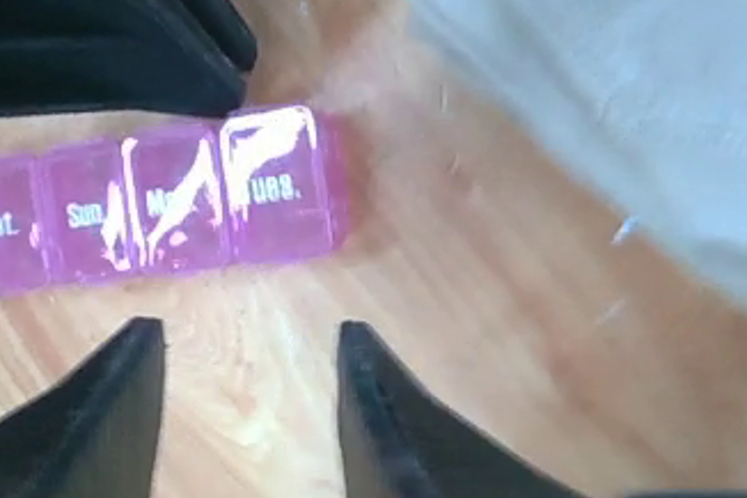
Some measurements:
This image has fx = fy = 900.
Q: Which way should I jog the tool to line it up with the pink pill organiser strip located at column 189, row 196, left or right?
A: Left
Q: Robot, how far forward along the tool axis is the pink pill organiser strip from your fingertips, in inches?
A: About 3.1 inches
